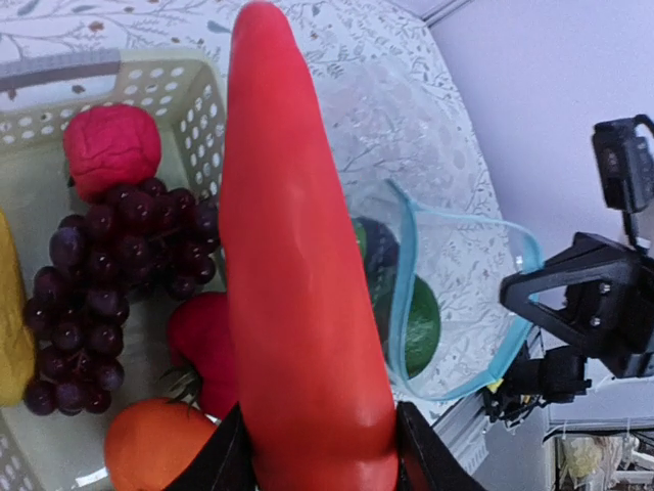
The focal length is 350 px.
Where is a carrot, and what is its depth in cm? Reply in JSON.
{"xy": [314, 391], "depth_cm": 7.4}
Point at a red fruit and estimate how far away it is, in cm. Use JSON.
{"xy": [112, 143], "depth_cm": 16.9}
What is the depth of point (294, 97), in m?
0.09
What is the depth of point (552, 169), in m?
0.58
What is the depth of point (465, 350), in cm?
44.8
